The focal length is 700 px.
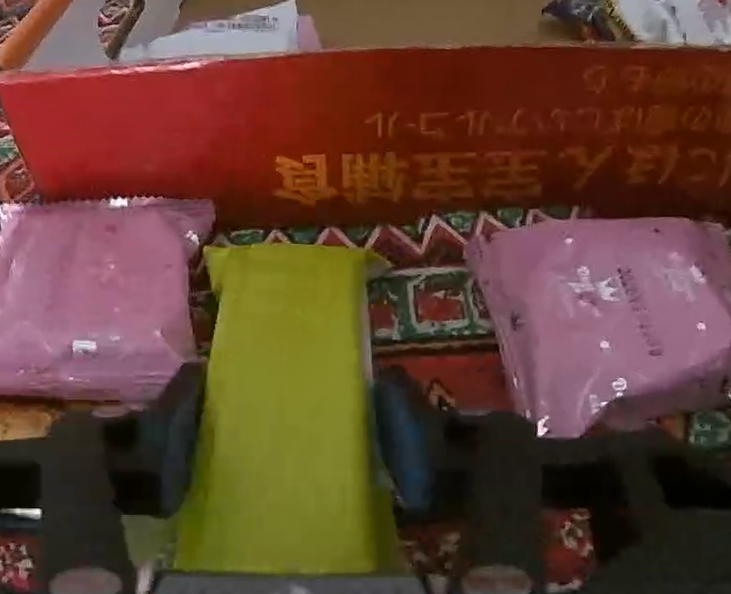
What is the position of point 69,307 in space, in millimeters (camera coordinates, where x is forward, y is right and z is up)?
(188, -83, -4)

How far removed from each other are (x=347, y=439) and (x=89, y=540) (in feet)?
0.212

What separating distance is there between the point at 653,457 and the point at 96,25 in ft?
0.851

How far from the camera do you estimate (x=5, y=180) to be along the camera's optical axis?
26.4cm

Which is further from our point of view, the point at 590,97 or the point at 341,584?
the point at 590,97

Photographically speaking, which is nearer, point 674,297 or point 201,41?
point 674,297

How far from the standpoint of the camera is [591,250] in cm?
19.4

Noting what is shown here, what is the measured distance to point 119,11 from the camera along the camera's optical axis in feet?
0.941

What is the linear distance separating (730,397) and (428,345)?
0.292 ft

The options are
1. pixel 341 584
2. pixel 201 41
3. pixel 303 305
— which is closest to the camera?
pixel 341 584

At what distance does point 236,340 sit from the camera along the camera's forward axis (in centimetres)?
14.9

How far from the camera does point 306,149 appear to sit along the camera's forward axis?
0.208 m

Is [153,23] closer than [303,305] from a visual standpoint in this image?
No

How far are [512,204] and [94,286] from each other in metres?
0.133

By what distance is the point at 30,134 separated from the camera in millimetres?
201

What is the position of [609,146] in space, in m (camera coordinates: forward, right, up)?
(0.205, 0.076, 0.045)

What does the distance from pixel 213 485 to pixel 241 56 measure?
119 millimetres

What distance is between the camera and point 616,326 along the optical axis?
17.9cm

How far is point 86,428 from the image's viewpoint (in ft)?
0.307

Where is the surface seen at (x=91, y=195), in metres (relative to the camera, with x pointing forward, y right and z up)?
(0.223, -0.092, 0.033)

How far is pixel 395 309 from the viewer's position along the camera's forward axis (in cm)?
21.2

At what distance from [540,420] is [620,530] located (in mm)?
92

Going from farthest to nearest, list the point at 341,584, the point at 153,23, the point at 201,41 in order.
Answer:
the point at 153,23 → the point at 201,41 → the point at 341,584
